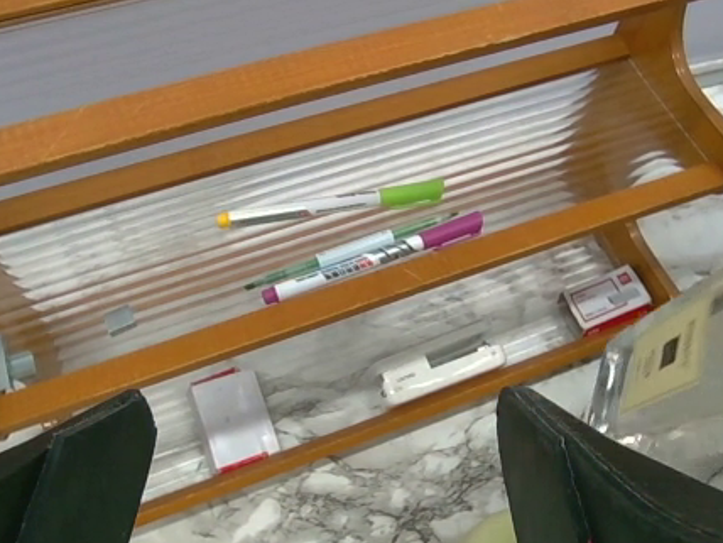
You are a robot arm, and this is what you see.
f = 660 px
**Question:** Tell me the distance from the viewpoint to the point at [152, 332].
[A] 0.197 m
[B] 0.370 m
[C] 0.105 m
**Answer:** [B]

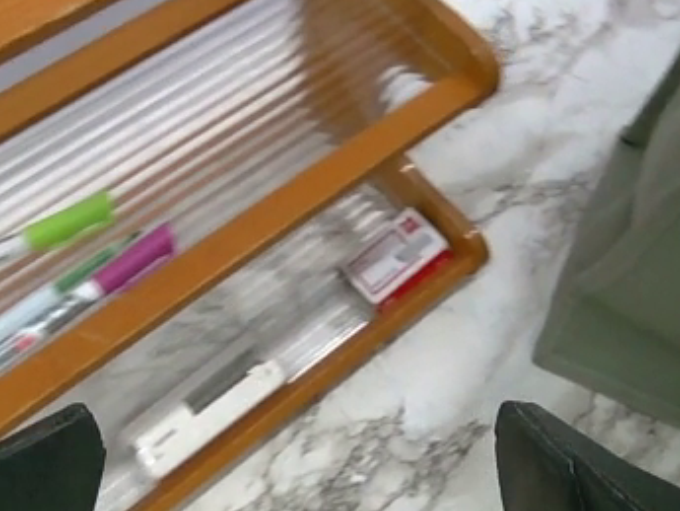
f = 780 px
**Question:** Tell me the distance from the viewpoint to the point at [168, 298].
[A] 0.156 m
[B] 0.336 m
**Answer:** [B]

